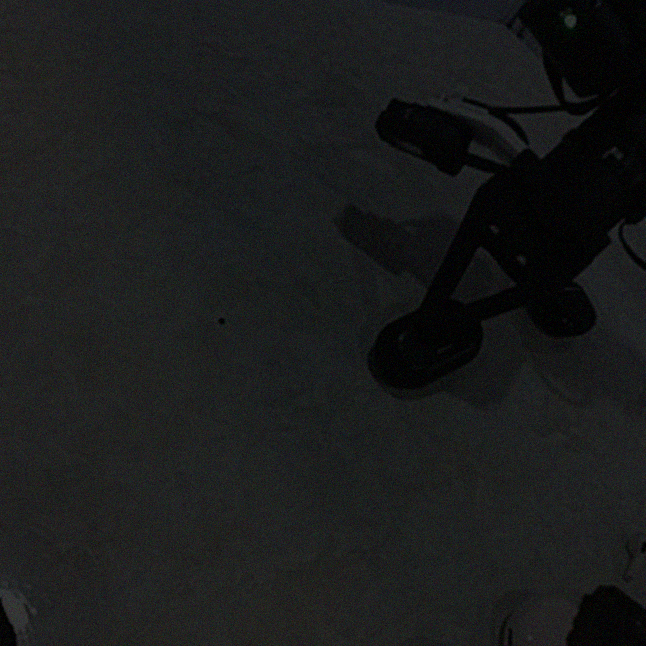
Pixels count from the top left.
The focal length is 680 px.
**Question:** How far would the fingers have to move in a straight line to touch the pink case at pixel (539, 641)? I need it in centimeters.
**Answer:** 24.3 cm

